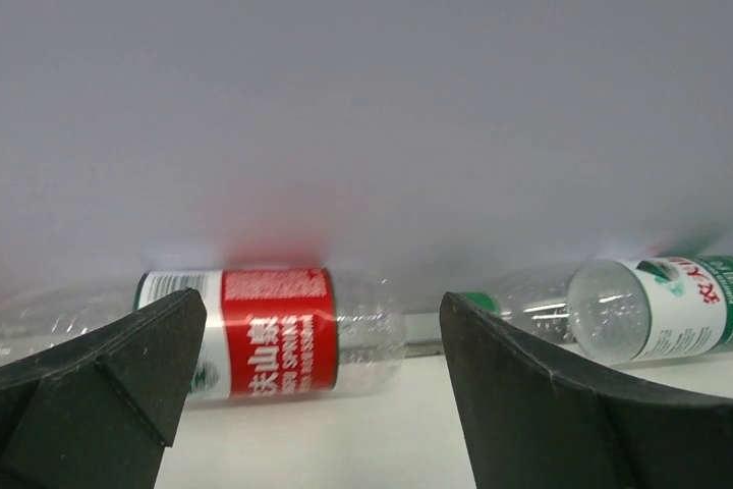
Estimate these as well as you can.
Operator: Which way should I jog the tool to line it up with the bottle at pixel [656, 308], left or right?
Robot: Right
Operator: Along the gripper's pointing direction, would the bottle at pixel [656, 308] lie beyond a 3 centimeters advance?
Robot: Yes
